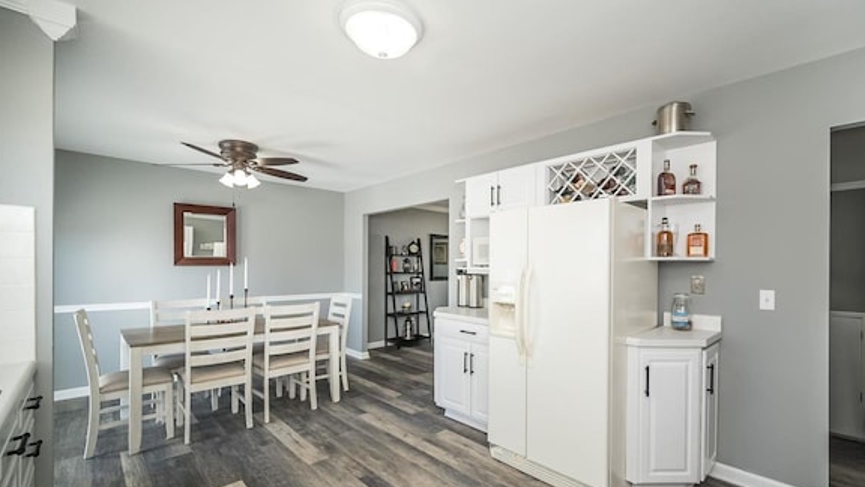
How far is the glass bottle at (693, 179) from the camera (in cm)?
246.7
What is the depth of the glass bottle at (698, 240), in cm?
246.9
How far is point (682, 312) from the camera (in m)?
2.54
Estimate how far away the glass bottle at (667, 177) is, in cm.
249.0
